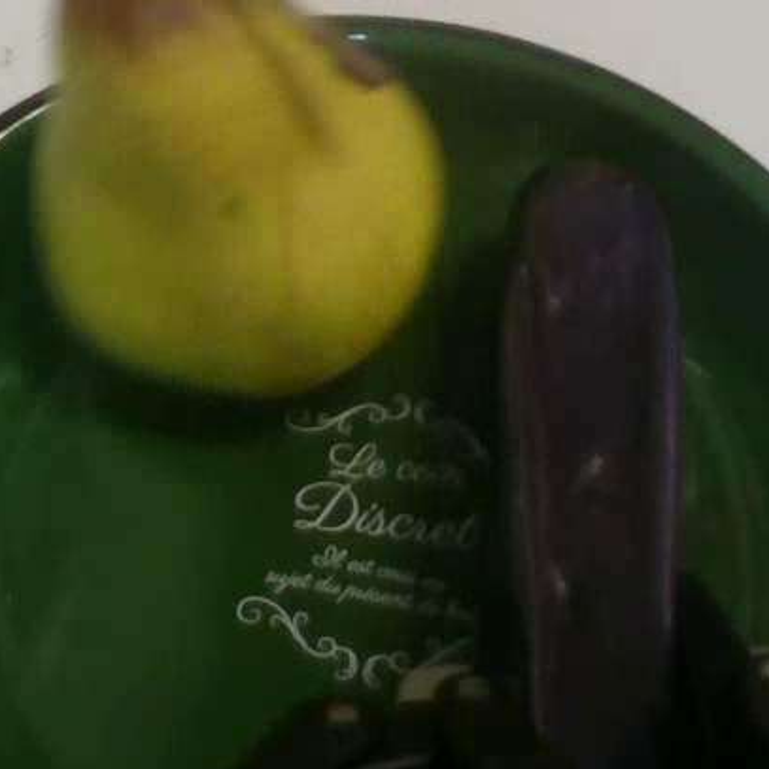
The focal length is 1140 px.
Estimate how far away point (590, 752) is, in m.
0.158
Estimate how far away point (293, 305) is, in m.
0.206
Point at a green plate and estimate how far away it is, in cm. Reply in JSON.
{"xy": [67, 577], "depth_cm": 23.1}
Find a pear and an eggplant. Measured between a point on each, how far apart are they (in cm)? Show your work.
Pear: at (239, 174), depth ~ 19.2 cm
Eggplant: at (592, 341), depth ~ 17.7 cm
Gap across the image ~ 6.4 cm
Depth gap = 19.2 - 17.7 = 1.5 cm
Distance = sqrt(gap across the image**2 + depth gap**2) = sqrt(6.4**2 + 1.5**2) = 6.6 cm
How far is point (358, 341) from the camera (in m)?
0.219
